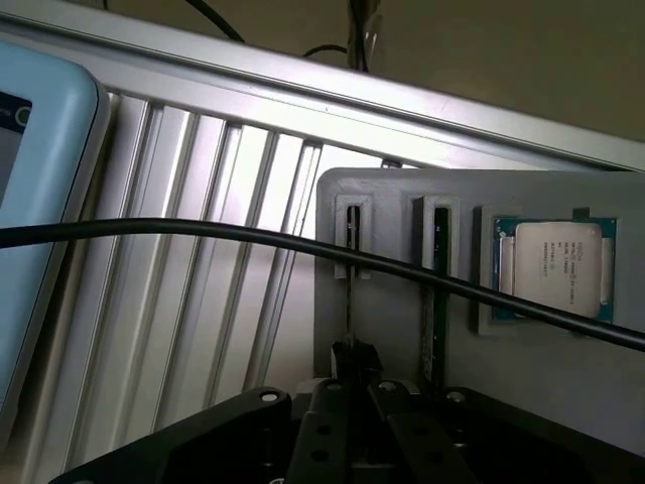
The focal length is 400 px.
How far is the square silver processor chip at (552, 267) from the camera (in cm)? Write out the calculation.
True size: about 4.0 cm
Endpoints: (513, 265), (602, 270)
Size in pixels = sqrt((602 - 513)^2 + (270 - 265)^2) = 89 px
Distance = focal length * true size / size in pixels = 400 * 4.0 / 89 = 18.0 cm
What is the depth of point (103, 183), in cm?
19.7
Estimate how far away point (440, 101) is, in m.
0.19
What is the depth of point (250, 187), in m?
0.20
